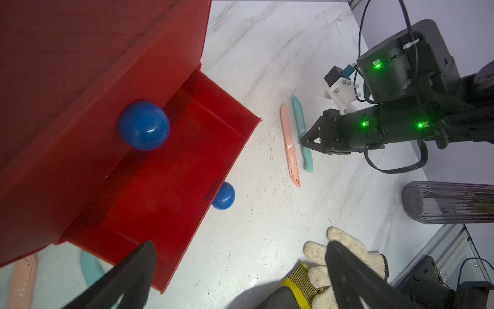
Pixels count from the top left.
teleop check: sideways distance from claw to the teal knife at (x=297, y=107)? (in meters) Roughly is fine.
Just about 0.13 meters to the right.
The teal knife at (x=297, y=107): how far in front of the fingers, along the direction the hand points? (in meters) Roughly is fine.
The teal knife at (x=297, y=107) is 0.35 meters ahead.
